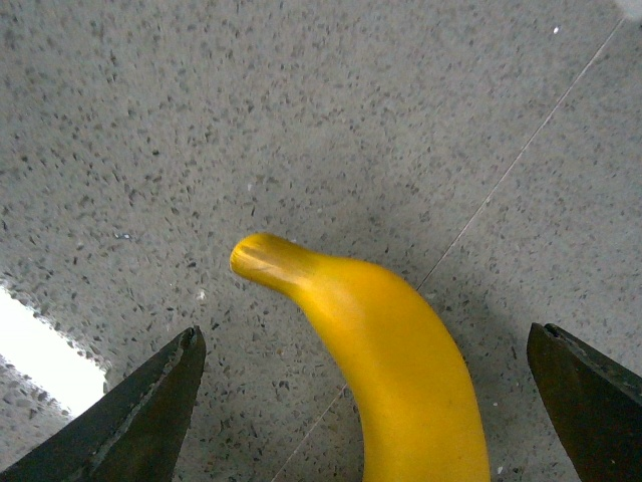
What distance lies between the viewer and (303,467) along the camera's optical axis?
0.460 feet

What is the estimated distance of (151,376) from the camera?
0.08 m

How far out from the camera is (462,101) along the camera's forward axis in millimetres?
186

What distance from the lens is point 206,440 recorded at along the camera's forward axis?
0.13 metres

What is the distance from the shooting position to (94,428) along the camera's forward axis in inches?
2.58

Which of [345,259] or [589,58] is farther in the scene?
[589,58]

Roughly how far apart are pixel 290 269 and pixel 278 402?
1.92 inches

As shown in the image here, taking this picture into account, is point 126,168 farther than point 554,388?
Yes

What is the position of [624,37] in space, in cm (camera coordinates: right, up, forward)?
(16.9, 11.7, 22.2)

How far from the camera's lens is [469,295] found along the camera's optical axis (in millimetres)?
170

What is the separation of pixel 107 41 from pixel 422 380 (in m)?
0.16

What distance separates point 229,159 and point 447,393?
0.11 m

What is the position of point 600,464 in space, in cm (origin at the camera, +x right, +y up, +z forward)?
(5.5, -4.3, 7.8)

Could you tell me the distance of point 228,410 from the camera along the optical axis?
137 millimetres

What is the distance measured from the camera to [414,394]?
0.387 feet

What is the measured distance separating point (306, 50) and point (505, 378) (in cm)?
16.2

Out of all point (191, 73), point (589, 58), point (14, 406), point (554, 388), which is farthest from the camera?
point (589, 58)

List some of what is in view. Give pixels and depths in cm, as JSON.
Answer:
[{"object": "banana", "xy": [401, 372], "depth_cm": 11.9}]
